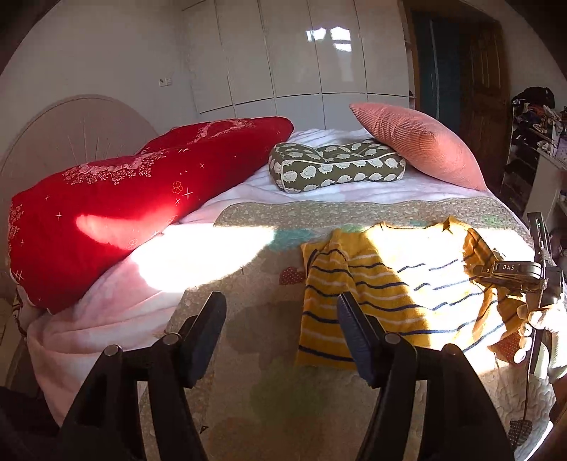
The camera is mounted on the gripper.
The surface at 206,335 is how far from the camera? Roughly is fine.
approx. 8 cm
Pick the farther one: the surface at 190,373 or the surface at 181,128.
the surface at 181,128
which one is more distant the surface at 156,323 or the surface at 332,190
the surface at 332,190
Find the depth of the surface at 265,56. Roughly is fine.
approx. 144 cm
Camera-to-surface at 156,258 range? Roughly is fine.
approx. 45 cm
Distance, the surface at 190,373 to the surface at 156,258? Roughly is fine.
approx. 47 cm
